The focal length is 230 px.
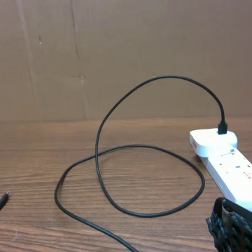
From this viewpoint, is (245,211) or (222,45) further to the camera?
(222,45)

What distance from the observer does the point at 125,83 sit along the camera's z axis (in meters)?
0.604

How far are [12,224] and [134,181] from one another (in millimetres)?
203

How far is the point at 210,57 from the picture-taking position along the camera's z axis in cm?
56.4

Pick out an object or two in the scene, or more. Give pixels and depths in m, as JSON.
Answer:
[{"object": "brown cardboard wall", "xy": [89, 57], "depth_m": 0.582}, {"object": "socket", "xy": [237, 168], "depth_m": 0.372}]

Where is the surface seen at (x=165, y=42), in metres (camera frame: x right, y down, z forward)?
(0.093, -0.201, 0.556)

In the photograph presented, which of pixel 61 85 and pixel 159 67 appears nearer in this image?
pixel 159 67

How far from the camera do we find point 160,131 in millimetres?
559

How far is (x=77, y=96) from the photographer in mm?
628

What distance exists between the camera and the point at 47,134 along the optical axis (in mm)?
583

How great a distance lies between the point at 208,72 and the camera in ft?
1.897

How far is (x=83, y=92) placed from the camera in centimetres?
62.2

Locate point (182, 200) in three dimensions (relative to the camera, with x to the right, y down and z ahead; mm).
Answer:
(84, 112, 352)

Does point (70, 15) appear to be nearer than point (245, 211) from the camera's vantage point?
No

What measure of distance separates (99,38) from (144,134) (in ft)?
0.865

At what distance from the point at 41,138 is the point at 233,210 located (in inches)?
21.38

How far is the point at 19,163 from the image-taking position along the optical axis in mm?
464

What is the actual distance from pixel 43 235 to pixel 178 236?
180mm
